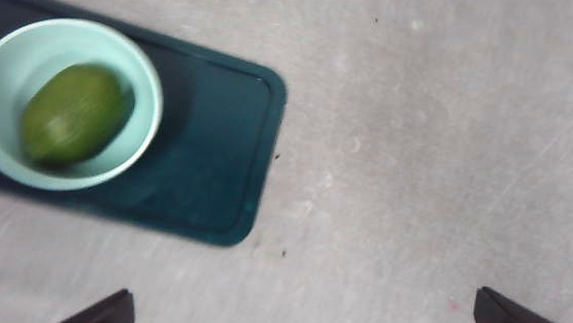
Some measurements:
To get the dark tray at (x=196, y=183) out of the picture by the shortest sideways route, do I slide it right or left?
Left.

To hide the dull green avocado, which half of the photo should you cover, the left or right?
Left.

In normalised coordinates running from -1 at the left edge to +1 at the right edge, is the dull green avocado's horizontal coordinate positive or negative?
Negative.

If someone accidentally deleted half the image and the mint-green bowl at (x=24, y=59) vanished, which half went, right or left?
Left.

